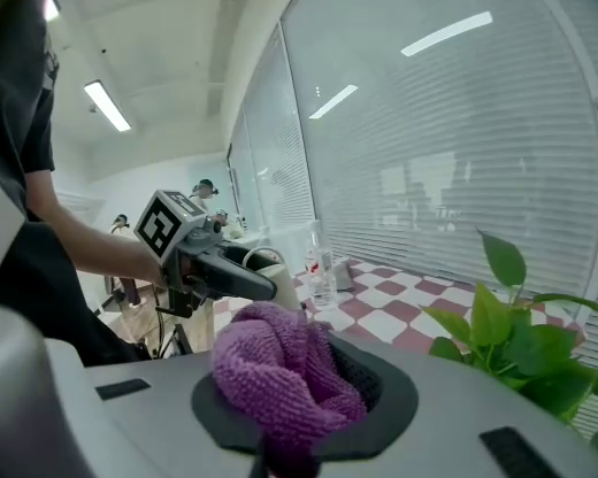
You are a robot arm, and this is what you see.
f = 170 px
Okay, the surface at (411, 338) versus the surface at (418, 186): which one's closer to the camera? surface at (411, 338)
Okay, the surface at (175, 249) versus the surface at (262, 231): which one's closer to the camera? surface at (175, 249)
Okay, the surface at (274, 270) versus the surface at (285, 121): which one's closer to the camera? surface at (274, 270)
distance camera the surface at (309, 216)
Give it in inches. 41.2
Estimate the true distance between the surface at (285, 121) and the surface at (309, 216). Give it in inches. 25.8
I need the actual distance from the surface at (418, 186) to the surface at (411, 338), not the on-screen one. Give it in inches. 17.0
